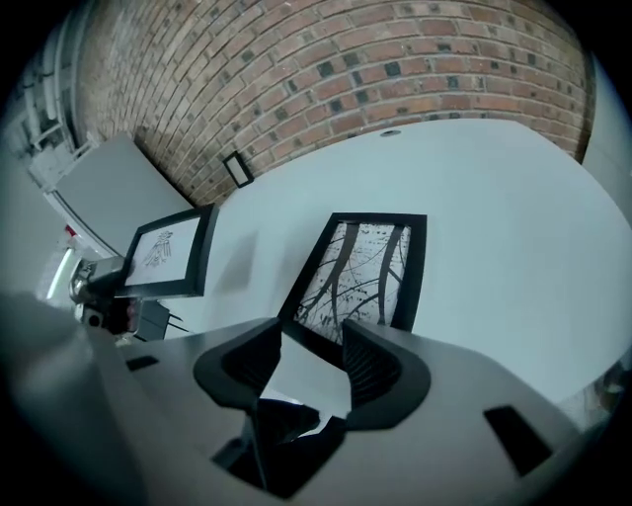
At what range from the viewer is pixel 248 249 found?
277mm

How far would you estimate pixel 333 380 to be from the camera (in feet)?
0.326

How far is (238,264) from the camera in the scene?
264 millimetres

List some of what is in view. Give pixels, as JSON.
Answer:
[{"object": "white desk", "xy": [494, 197]}]

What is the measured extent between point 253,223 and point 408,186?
317 millimetres

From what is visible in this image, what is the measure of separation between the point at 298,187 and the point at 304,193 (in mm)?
48

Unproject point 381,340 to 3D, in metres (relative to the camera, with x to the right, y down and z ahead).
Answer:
(0.033, 0.045, 0.062)

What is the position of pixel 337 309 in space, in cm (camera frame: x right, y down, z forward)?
(2.3, 5.9, 13.4)

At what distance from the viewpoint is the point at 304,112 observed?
0.390 meters

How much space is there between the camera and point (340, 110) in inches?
14.44

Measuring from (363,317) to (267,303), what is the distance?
11.8 cm

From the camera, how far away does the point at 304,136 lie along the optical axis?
0.462 meters

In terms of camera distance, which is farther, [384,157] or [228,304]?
[384,157]

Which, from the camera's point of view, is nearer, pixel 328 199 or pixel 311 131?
pixel 328 199

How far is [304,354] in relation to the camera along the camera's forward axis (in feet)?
0.403

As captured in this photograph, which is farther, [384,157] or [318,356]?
[384,157]

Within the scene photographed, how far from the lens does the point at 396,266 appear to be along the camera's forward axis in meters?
0.131

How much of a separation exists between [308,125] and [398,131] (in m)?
0.289
